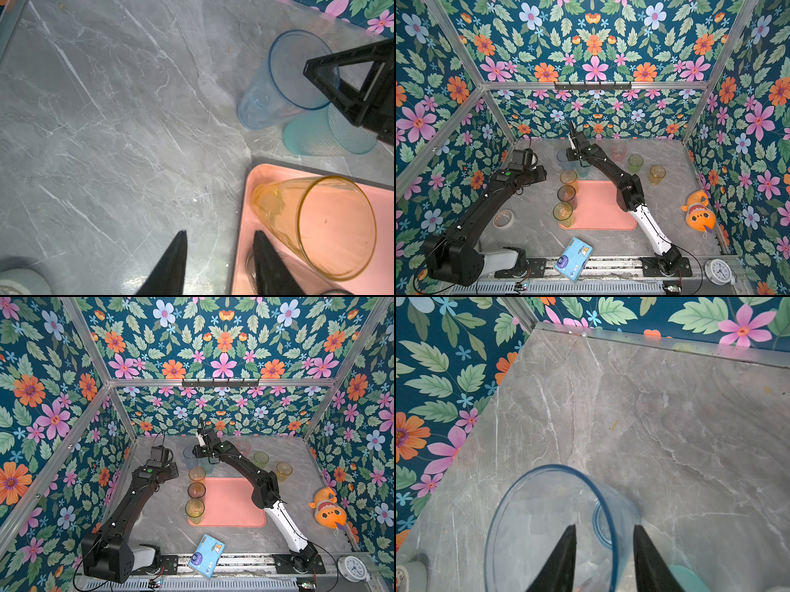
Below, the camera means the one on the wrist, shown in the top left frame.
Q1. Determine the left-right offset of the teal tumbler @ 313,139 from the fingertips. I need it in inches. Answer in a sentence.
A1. The arm's lateral step to align the jaws with the teal tumbler @ 313,139 is 5.0 inches right.

